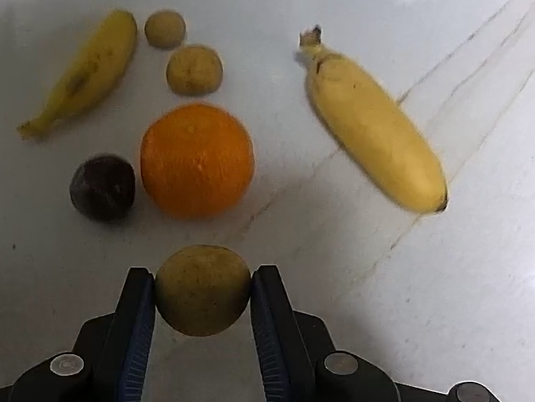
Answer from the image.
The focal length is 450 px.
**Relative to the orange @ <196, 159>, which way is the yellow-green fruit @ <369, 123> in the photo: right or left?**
Right

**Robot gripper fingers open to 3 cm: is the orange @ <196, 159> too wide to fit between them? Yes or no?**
Yes

